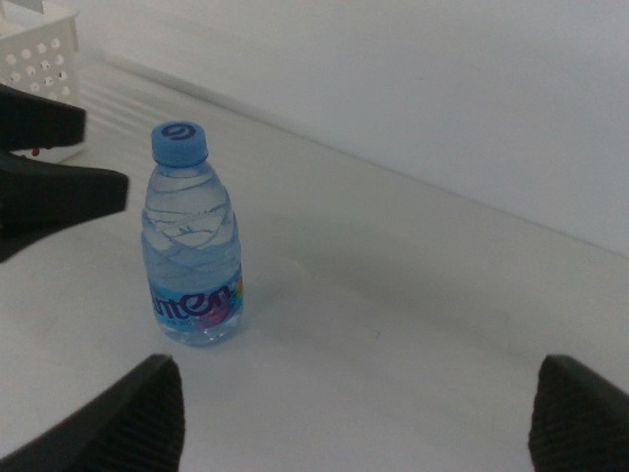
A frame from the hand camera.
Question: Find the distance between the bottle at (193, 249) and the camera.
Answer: 38.2 cm

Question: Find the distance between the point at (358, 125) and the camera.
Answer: 64.7 cm

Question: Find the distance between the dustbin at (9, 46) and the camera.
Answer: 50.9 cm

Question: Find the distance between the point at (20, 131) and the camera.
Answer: 35.2 cm

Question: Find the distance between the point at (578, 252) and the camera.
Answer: 52.7 cm

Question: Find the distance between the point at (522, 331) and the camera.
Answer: 45.6 cm

